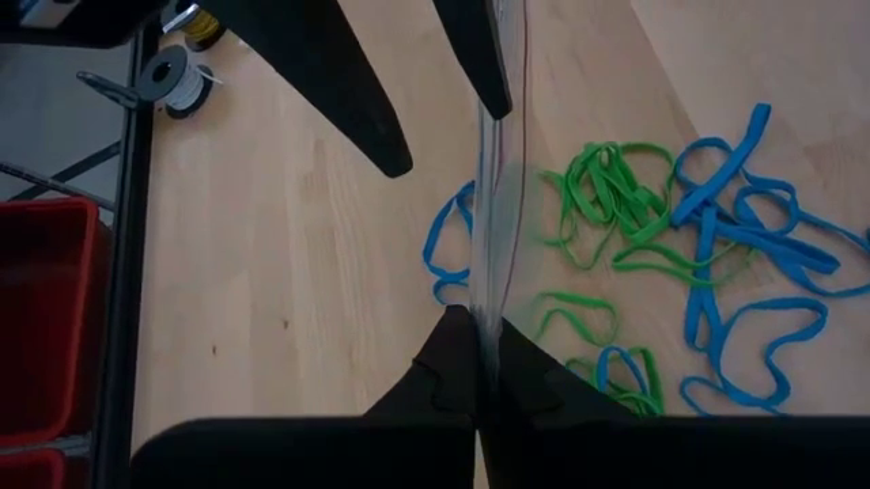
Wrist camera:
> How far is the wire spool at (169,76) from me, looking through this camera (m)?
0.438 m
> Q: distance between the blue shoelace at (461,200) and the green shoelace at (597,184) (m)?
0.092 m
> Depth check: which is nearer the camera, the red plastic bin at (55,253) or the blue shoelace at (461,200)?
the blue shoelace
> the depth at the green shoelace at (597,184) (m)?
0.270 m
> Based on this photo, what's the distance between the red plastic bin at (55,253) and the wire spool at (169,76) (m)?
0.999 m
